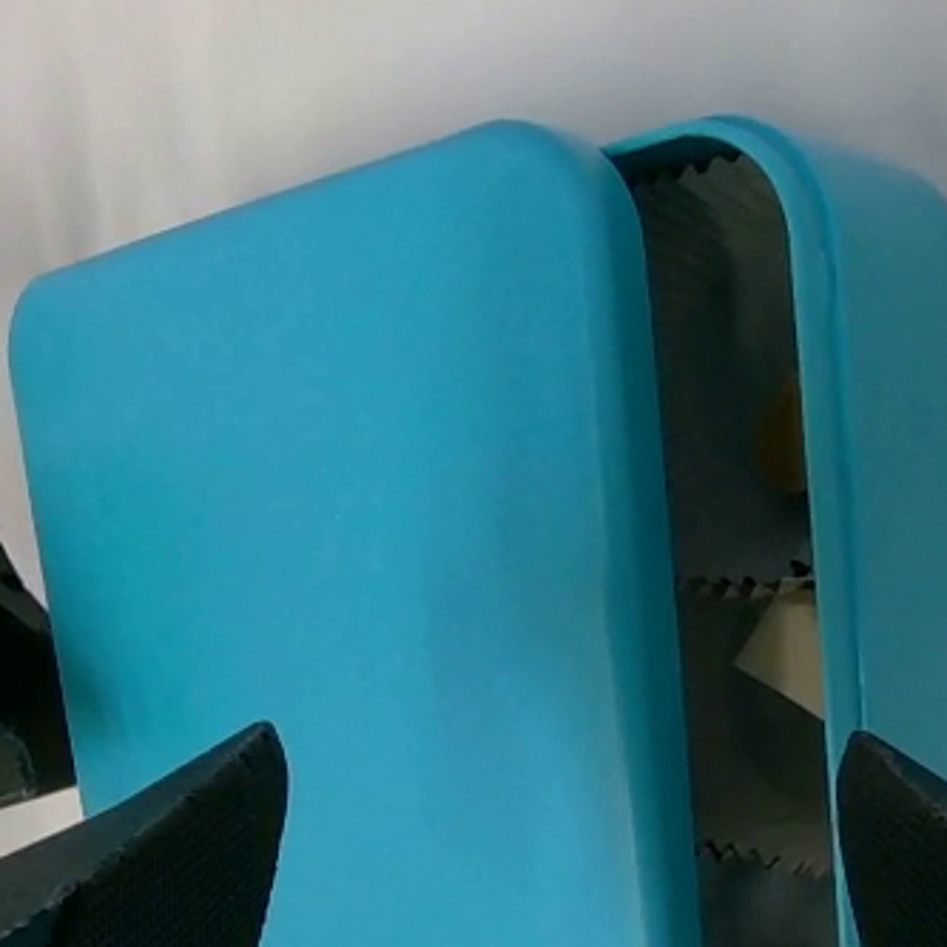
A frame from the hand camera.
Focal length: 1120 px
On which side, left or right, of the fingers is the teal box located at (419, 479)? Tell me briefly. Left, that's it.
How far does the lid located at (342, 450) sit to either side of the jaws? Measure in cm. Tell me briefly. Maybe 4.2 cm to the left.
Measured only along the gripper's pointing direction, how far away from the fingertips is the teal box? Measure in cm. Tell me briefly. Around 6.4 cm to go.
